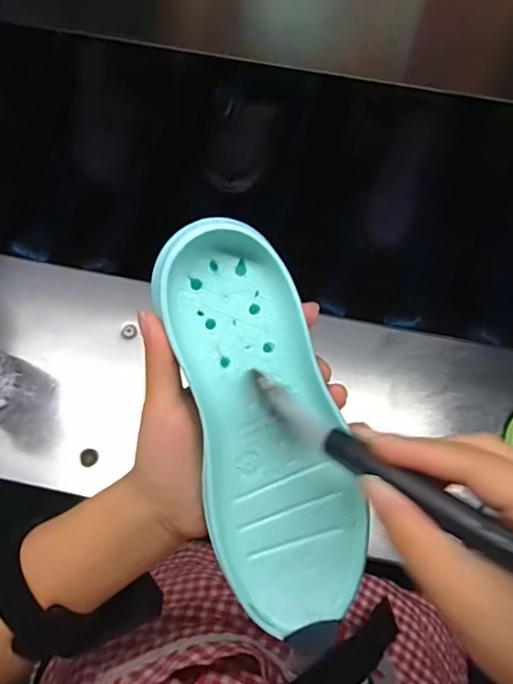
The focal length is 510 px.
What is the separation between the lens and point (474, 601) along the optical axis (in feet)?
0.592

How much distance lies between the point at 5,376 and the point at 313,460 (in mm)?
388

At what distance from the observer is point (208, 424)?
253 mm

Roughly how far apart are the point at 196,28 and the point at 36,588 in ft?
1.784

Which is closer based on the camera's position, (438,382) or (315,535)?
(315,535)

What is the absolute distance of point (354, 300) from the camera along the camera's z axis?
2.044 feet

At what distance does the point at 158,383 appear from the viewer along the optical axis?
251 mm

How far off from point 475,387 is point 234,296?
384mm

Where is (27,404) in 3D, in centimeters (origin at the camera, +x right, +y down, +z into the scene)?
(-24.3, 6.6, 54.1)

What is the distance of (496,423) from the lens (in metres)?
0.529

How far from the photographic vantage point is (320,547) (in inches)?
10.59

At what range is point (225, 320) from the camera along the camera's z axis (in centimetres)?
26.4

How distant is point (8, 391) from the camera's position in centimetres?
53.1

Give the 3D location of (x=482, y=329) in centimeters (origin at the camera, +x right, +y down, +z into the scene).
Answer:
(27.2, -1.5, 61.5)

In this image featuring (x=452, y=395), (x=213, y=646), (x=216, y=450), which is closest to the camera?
(x=216, y=450)

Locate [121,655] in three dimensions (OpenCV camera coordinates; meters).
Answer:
(-0.102, 0.236, 0.386)

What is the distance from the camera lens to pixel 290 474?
27.1cm

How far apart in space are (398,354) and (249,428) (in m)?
0.336

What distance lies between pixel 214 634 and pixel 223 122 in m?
0.533

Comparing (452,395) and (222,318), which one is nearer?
(222,318)

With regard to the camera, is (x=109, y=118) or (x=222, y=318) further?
(x=109, y=118)

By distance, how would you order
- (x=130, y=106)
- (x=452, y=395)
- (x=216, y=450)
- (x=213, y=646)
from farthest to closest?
(x=130, y=106) > (x=452, y=395) > (x=213, y=646) > (x=216, y=450)

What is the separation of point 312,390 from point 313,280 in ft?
1.267
